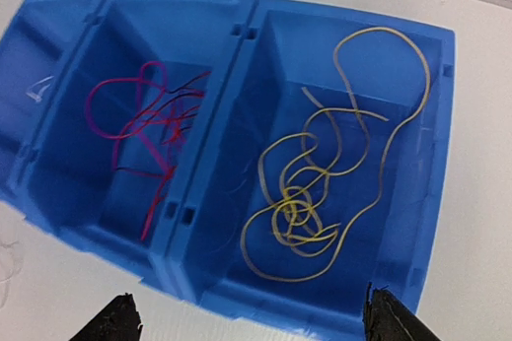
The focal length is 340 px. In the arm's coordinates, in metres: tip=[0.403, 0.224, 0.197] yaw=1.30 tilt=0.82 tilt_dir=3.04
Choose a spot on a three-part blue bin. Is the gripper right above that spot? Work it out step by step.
Three-part blue bin: pixel (264, 48)
Spot straight below the gripper: (293, 278)
Offset right in the picture ≈ -0.006 m
Offset up in the picture ≈ 0.172 m
Picture right, in the arm's axes = (cos(yaw), sin(yaw)) = (cos(1.30), sin(1.30)) = (0.267, 0.964)
Picture up, in the arm's axes = (-sin(yaw), cos(yaw)) = (-0.964, 0.267)
Move = offset right × picture right + offset up × picture up = -0.006 × (0.267, 0.964) + 0.172 × (-0.964, 0.267) = (-0.167, 0.040) m
New position = tip + move = (0.403, 0.224) + (-0.167, 0.040) = (0.236, 0.264) m
Distance to move = √((-0.167)² + 0.040²) = 0.172 m
Lined up (within 0.02 m)? 0.172 ≥ 0.02, so no
